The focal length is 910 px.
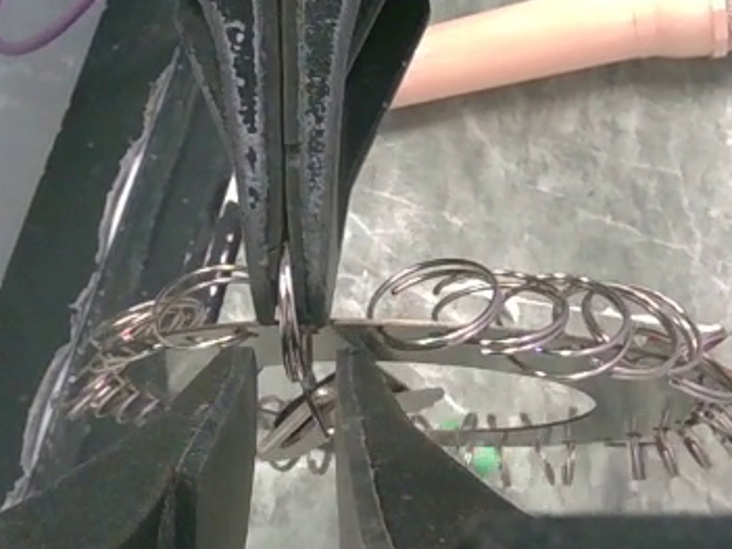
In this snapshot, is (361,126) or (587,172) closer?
(361,126)

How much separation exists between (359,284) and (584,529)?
0.372 metres

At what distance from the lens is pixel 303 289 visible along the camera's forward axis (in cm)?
13.9

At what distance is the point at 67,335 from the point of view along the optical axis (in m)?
0.429

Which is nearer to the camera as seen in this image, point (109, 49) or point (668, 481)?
point (668, 481)

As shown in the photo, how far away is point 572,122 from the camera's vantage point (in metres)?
0.407

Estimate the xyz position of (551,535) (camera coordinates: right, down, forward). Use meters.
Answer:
(0.007, 0.010, 0.034)

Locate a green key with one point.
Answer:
(489,462)

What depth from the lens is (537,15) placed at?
38.9 cm

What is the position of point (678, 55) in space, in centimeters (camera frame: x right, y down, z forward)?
(13.2, -9.3, 38.6)

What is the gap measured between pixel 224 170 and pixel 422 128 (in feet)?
0.326

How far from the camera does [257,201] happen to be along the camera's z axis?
0.443 ft

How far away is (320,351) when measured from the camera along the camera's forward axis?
0.153 m

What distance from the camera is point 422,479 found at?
9.0 cm

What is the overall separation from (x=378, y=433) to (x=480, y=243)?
0.300 meters

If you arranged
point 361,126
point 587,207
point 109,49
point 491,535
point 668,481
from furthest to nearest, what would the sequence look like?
point 109,49 → point 587,207 → point 668,481 → point 361,126 → point 491,535

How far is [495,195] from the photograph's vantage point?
404 mm

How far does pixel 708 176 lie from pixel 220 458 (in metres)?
0.329
